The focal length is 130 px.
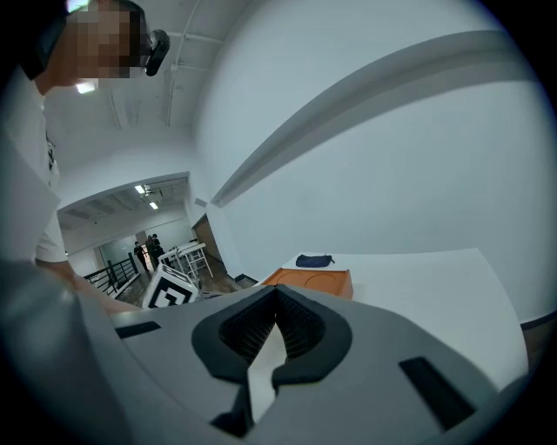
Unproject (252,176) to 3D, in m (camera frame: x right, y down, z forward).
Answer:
(-0.257, -0.445, 1.250)

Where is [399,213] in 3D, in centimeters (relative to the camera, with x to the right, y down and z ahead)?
(55.9, -3.8, 47.9)

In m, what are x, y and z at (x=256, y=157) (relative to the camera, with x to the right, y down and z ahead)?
(-0.183, -0.523, 1.003)

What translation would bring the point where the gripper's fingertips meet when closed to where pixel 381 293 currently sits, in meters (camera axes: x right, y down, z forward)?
(0.287, 0.143, 0.170)

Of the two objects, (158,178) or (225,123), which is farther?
(158,178)

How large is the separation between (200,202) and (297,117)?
89.40 inches

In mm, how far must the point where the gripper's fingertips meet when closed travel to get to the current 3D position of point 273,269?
1498

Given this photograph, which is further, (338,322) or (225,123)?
(225,123)

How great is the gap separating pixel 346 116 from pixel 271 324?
81.2 cm

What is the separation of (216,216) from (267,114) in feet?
6.510

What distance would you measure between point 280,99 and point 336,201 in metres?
0.658

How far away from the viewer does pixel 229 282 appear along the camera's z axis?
2.484 meters

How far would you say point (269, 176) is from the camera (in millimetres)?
1073

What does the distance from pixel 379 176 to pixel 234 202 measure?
1.628 metres

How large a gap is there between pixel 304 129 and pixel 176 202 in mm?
6792

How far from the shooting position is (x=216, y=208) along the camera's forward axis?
2.238 metres

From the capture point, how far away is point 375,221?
579mm

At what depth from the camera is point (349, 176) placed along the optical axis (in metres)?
0.613

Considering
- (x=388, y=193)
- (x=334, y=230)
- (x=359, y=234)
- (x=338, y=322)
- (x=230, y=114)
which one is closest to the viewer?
(x=338, y=322)

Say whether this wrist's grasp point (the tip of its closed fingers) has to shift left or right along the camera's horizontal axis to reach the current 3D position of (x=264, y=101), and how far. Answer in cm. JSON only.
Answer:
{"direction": "left", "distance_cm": 8.4}

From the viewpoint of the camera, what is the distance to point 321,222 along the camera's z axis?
0.835 meters

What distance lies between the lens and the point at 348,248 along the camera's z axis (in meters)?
0.740

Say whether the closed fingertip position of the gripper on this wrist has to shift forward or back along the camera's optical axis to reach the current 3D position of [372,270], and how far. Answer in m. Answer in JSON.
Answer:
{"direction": "forward", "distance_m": 0.276}

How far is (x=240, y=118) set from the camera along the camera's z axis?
0.863m

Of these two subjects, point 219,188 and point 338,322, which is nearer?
point 338,322

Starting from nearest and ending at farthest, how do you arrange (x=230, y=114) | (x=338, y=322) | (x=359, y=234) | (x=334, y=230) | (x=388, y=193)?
(x=338, y=322)
(x=388, y=193)
(x=359, y=234)
(x=334, y=230)
(x=230, y=114)

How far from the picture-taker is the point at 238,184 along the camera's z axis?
151.3cm
